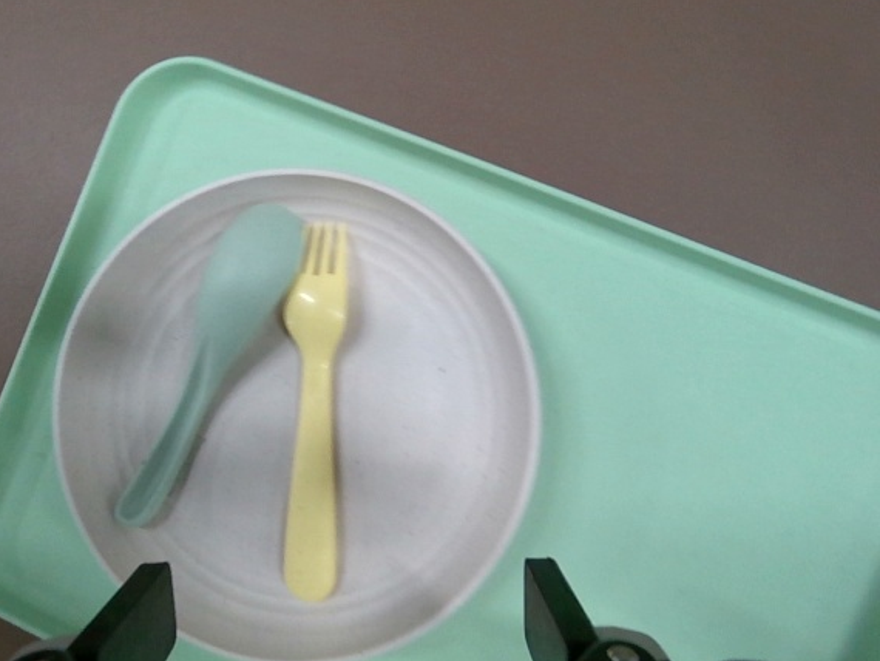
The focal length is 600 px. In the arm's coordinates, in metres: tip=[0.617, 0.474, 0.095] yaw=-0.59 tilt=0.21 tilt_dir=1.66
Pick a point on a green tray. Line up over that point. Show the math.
Green tray: pixel (706, 496)
Going straight down, the gripper lands at: (390, 507)
Error right in the picture ≈ 0.128 m
Error up in the picture ≈ 0.004 m
Picture right, in the arm's axes = (cos(yaw), sin(yaw)) = (cos(-0.59), sin(-0.59)) = (0.831, -0.556)
Picture up, in the arm's axes = (-sin(yaw), cos(yaw)) = (0.556, 0.831)
Move = error right × picture right + error up × picture up = 0.128 × (0.831, -0.556) + 0.004 × (0.556, 0.831) = (0.109, -0.068) m
Goal = tip + move = (0.617, 0.474) + (0.109, -0.068) = (0.726, 0.406) m
Distance to move = √(0.109² + (-0.068)²) = 0.128 m
Lined up before moving (within 0.02 m)? 0.128 ≥ 0.02, so no
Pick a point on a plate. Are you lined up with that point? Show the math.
Plate: pixel (439, 406)
Going straight down, the gripper lands at: (390, 507)
Error right in the picture ≈ 0.021 m
Error up in the picture ≈ 0.042 m
Picture right, in the arm's axes = (cos(yaw), sin(yaw)) = (cos(-0.59), sin(-0.59)) = (0.831, -0.556)
Picture up, in the arm's axes = (-sin(yaw), cos(yaw)) = (0.556, 0.831)
Move = error right × picture right + error up × picture up = 0.021 × (0.831, -0.556) + 0.042 × (0.556, 0.831) = (0.041, 0.023) m
Goal = tip + move = (0.617, 0.474) + (0.041, 0.023) = (0.658, 0.497) m
Distance to move = √(0.041² + 0.023²) = 0.047 m
Lined up (within 0.02 m)? 0.047 ≥ 0.02, so no
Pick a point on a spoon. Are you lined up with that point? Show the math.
Spoon: pixel (250, 272)
Going straight down, the gripper lands at: (390, 507)
Error right in the picture ≈ -0.052 m
Error up in the picture ≈ 0.097 m
Picture right, in the arm's axes = (cos(yaw), sin(yaw)) = (cos(-0.59), sin(-0.59)) = (0.831, -0.556)
Picture up, in the arm's axes = (-sin(yaw), cos(yaw)) = (0.556, 0.831)
Move = error right × picture right + error up × picture up = -0.052 × (0.831, -0.556) + 0.097 × (0.556, 0.831) = (0.011, 0.110) m
Goal = tip + move = (0.617, 0.474) + (0.011, 0.110) = (0.628, 0.584) m
Distance to move = √(0.011² + 0.110²) = 0.111 m
Lined up (within 0.02 m)? 0.111 ≥ 0.02, so no
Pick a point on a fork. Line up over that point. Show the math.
Fork: pixel (315, 311)
Going straight down, the gripper lands at: (390, 507)
Error right in the picture ≈ -0.028 m
Error up in the picture ≈ 0.083 m
Picture right, in the arm's axes = (cos(yaw), sin(yaw)) = (cos(-0.59), sin(-0.59)) = (0.831, -0.556)
Picture up, in the arm's axes = (-sin(yaw), cos(yaw)) = (0.556, 0.831)
Move = error right × picture right + error up × picture up = -0.028 × (0.831, -0.556) + 0.083 × (0.556, 0.831) = (0.023, 0.085) m
Goal = tip + move = (0.617, 0.474) + (0.023, 0.085) = (0.640, 0.559) m
Distance to move = √(0.023² + 0.085²) = 0.088 m
Lined up before moving (within 0.02 m)? 0.088 ≥ 0.02, so no
